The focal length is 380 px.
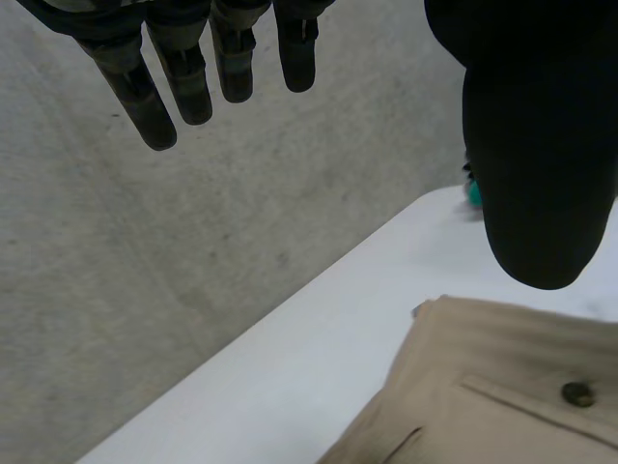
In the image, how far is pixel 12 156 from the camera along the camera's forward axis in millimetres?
528

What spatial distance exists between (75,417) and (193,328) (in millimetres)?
206

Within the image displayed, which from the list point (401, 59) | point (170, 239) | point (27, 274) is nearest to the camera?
point (27, 274)

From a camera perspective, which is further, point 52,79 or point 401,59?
point 401,59

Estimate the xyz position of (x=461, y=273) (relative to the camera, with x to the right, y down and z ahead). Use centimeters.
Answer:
(20.4, 5.1, 51.0)

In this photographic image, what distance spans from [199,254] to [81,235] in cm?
18.1

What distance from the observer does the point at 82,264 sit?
0.567 metres

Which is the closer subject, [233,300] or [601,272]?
[601,272]

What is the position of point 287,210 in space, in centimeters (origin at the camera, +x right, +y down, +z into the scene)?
(-4.5, -5.0, 75.4)

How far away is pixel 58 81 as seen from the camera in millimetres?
560

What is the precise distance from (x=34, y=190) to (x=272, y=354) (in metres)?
0.417

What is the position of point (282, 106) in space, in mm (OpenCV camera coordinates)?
(-55, -257, 758)

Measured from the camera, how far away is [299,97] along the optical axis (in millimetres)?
778

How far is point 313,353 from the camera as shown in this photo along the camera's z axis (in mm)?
505

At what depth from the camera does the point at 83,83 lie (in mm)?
577

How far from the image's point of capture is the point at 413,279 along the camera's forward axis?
55.8 cm

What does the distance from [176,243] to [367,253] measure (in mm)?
361

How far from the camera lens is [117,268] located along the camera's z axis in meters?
0.592

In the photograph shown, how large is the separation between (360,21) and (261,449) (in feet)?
2.894

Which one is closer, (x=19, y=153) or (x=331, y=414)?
(x=331, y=414)

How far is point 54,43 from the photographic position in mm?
559

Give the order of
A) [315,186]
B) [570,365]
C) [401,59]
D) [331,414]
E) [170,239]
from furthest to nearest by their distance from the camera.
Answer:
[401,59], [315,186], [170,239], [331,414], [570,365]

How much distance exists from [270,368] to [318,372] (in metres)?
0.094
